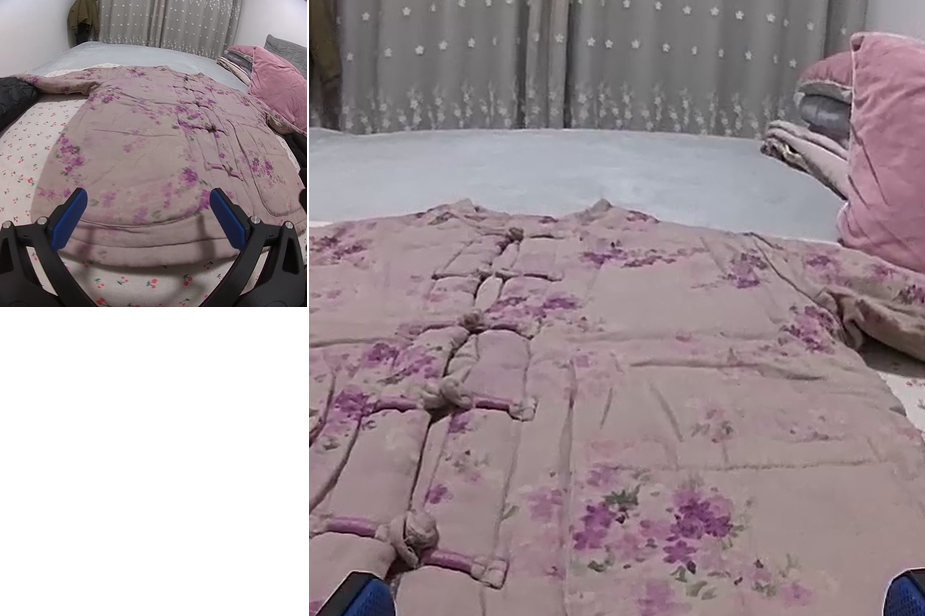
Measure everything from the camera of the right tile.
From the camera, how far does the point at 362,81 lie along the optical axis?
2.338 meters

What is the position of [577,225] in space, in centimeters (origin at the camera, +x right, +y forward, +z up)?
(-4.5, 67.8, 9.6)

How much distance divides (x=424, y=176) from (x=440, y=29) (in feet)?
5.477

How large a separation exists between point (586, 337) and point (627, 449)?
0.125 meters

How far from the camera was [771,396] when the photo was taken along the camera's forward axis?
343mm

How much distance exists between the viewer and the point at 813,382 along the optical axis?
14.34 inches

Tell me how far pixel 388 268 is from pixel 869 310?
16.65 inches

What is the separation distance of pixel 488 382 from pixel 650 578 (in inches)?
6.67

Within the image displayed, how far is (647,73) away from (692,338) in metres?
2.272

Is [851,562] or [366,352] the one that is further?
[366,352]

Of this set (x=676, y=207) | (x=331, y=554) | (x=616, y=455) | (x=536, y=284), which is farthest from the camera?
(x=676, y=207)

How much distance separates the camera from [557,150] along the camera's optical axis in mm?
1239

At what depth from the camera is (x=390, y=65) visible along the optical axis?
2323 millimetres

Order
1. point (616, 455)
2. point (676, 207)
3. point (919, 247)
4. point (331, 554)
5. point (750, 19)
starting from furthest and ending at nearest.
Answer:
point (750, 19), point (676, 207), point (919, 247), point (616, 455), point (331, 554)

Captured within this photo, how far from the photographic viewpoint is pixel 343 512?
0.768 feet

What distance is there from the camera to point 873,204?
696 mm

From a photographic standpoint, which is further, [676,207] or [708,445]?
[676,207]

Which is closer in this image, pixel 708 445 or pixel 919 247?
pixel 708 445

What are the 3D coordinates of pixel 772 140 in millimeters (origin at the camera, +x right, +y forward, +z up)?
(378, 1386, 425)

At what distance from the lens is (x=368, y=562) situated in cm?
20.8

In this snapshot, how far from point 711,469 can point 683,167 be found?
92.5cm

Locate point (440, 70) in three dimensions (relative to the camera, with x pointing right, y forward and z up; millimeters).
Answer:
(-766, 2346, 1059)

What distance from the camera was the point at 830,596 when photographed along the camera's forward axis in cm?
20.4
